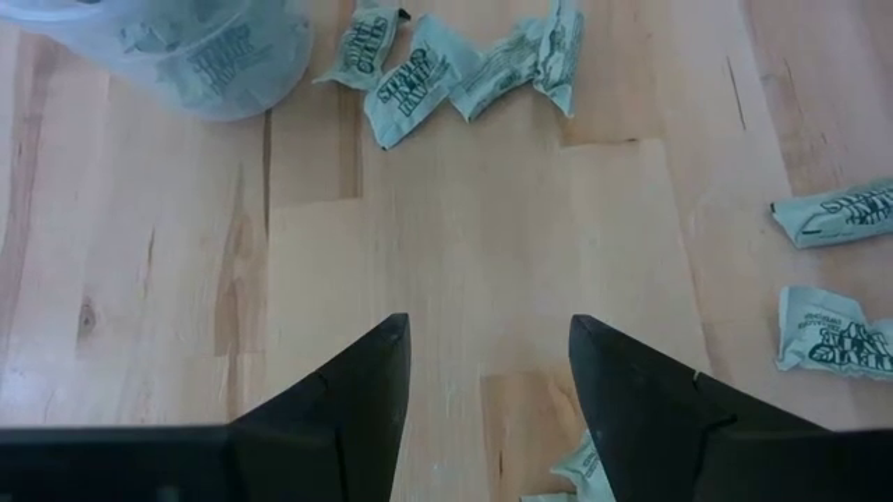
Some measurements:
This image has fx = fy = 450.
Operator: If the camera had to face the green packet at 839,216 squarely, which way would it rotate, left or right?
A. right
B. left
Robot: A
Operator: To put a marker next to the green-and-white sachet at 367,39 on the side farthest from the green packet at 839,216, should it go on the left or right of the green-and-white sachet at 367,39 in the photo?
A. left
B. right
Robot: A
Operator: Which side of the green-and-white sachet at 367,39 is its near side to the gripper, left or right, as the camera sees it?
A. right
B. left
Robot: A
